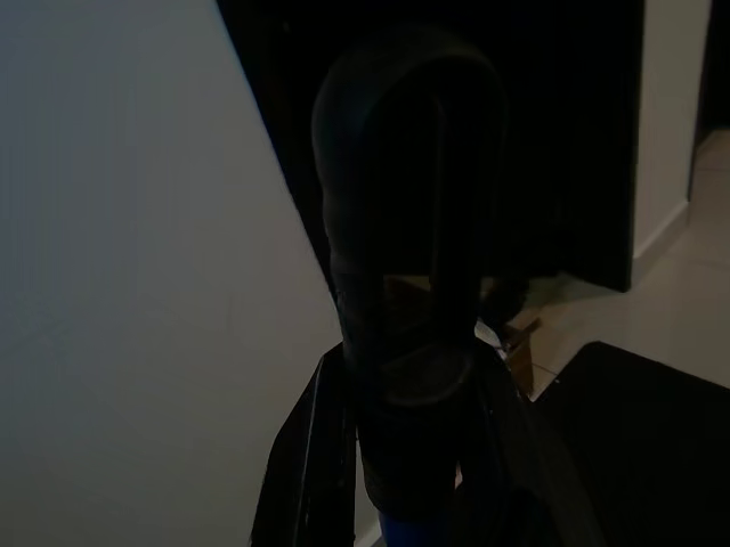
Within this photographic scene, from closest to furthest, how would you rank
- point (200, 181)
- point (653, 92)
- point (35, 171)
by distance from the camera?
1. point (35, 171)
2. point (200, 181)
3. point (653, 92)

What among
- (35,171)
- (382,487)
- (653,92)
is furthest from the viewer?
(653,92)

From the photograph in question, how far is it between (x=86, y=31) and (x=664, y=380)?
1024 millimetres

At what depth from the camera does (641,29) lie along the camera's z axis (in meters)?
0.865

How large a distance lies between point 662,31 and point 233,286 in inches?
38.17

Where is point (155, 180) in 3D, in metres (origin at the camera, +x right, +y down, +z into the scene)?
(-0.195, -0.081, 0.427)

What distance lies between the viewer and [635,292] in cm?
109.5

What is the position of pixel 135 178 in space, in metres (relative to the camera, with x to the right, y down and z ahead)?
(-0.209, -0.081, 0.416)

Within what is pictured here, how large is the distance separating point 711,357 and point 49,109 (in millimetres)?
1107

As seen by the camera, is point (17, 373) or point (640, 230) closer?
point (17, 373)

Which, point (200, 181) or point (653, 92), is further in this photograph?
point (653, 92)

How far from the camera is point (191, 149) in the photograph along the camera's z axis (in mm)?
438

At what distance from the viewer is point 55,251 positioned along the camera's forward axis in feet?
1.293

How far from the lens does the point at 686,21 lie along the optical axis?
0.962 m

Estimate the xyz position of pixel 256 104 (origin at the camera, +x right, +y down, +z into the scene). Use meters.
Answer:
(-0.111, -0.165, 0.465)

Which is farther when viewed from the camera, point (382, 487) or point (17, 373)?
point (17, 373)

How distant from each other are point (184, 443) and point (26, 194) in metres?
0.294

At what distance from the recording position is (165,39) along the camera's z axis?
0.404 metres

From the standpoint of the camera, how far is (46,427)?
42.1 centimetres

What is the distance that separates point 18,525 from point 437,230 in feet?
1.786

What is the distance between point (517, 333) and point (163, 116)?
28.49 inches

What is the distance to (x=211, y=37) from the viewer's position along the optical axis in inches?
16.76

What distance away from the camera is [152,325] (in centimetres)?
45.5
